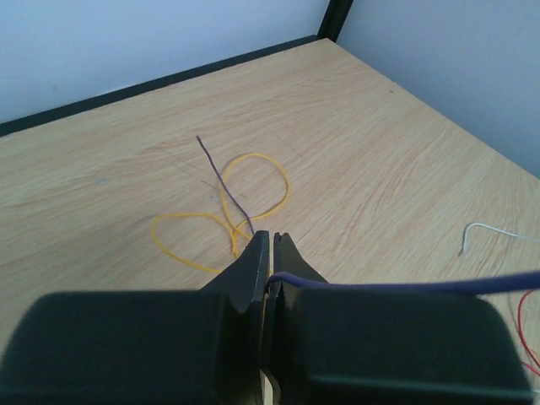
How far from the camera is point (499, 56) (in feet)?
1.535

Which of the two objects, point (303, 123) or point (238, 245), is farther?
point (303, 123)

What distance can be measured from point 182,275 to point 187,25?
300mm

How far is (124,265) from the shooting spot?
22.7cm

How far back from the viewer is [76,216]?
0.239 meters

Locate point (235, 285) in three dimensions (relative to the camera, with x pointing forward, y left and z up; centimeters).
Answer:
(8.4, 0.9, -2.1)

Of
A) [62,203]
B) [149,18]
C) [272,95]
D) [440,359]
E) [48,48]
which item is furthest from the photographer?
[272,95]

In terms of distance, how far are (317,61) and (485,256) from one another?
1.113 ft

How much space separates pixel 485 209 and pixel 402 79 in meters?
0.297

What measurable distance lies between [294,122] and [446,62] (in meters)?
0.312

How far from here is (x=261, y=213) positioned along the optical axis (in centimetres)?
28.6

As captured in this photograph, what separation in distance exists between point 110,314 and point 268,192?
0.271m

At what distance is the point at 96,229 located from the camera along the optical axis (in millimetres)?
237

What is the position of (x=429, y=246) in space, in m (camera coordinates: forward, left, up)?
(0.314, -0.153, -0.042)

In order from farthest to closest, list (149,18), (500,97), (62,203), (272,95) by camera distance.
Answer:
(500,97) > (272,95) > (149,18) > (62,203)

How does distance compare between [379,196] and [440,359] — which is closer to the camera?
[440,359]

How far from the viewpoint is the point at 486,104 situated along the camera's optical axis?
50.4 centimetres

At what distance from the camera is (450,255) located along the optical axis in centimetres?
31.4

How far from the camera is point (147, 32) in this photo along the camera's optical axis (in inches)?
13.75

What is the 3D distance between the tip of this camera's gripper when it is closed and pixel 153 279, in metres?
0.112

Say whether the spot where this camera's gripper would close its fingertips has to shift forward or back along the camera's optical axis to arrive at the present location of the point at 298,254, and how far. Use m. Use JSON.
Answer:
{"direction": "back", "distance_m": 0.038}

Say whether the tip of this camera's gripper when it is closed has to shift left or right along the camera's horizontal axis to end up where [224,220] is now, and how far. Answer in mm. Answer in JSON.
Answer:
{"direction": "left", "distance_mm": 32}

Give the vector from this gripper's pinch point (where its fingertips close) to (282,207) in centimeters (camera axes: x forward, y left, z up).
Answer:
(14.7, -1.7, 1.4)

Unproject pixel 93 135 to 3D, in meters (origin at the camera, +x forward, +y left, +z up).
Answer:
(0.289, 0.156, 0.060)

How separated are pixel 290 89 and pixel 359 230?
0.214 m

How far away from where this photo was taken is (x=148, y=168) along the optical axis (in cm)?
28.3

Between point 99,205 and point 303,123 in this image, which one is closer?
point 99,205
